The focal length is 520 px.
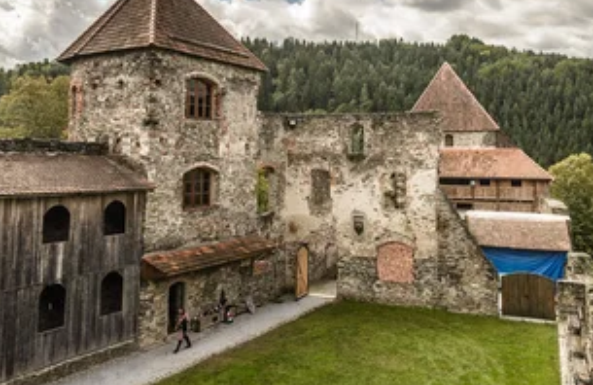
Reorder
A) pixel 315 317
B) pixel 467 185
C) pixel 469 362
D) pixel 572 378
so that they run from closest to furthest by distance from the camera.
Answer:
pixel 572 378, pixel 469 362, pixel 315 317, pixel 467 185

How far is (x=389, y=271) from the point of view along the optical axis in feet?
73.6

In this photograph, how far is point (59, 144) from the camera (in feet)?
52.0

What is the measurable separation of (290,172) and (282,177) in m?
0.45

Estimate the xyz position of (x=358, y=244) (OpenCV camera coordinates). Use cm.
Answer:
(264, 215, 2292)

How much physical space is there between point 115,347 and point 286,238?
32.4 ft

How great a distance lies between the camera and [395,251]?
22326 mm

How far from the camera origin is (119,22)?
17.9 metres

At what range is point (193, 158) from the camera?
60.7ft

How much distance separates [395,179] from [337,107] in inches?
2264

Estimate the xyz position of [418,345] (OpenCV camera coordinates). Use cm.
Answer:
(391, 485, 1753)

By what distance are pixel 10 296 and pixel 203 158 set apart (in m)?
8.00

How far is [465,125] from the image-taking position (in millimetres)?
37993

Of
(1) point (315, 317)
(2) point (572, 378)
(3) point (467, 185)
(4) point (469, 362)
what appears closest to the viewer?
(2) point (572, 378)

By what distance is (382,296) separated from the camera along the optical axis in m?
22.5

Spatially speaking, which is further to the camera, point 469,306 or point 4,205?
point 469,306

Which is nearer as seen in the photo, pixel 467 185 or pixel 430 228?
pixel 430 228

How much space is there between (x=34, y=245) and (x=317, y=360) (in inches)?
338

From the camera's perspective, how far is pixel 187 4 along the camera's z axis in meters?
19.3

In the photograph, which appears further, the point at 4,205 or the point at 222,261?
the point at 222,261

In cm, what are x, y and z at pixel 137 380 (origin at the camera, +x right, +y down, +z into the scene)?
(-425, 492, 1412)

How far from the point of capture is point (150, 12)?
17483mm

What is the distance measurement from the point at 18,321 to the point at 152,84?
8028 mm
